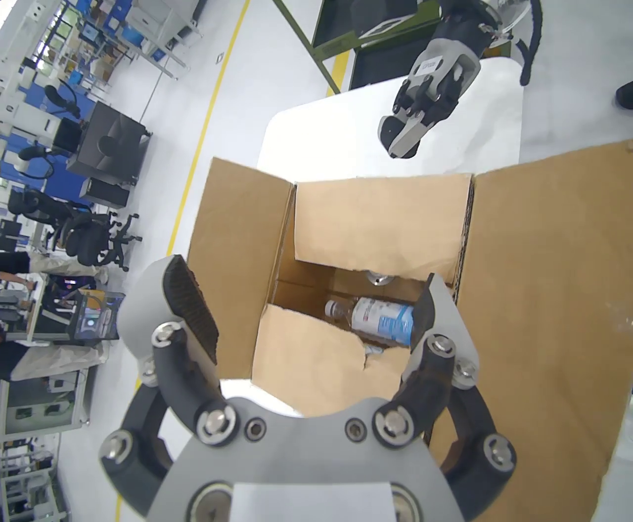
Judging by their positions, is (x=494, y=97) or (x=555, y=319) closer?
(x=555, y=319)

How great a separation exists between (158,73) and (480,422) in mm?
5128

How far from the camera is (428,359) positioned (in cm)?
7.8

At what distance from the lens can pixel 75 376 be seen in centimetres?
233.2

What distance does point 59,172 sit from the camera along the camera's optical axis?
9.288 feet

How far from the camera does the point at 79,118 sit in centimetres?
262.2

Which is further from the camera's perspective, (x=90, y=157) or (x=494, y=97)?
(x=90, y=157)

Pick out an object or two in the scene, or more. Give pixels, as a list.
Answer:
- clear plastic bottle [380, 319]

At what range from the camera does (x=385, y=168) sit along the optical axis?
460mm

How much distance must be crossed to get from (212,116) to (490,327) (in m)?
2.674

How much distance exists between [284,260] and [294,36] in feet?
7.341

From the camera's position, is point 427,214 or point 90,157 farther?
point 90,157

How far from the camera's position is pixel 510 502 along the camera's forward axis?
14.0 cm

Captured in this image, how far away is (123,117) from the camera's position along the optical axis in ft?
8.923

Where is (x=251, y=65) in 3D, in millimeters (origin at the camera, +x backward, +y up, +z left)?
(-2002, 1739, 497)

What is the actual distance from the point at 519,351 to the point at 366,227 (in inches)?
7.82

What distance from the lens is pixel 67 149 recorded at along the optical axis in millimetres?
2557

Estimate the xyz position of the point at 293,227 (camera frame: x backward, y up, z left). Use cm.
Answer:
(-37.9, 5.7, 2.3)
